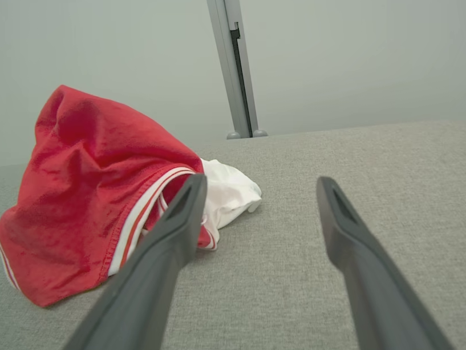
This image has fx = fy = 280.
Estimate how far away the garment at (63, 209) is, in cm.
21.2
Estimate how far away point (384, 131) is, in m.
0.410
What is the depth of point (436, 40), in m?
0.590
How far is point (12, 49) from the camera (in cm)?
66.6
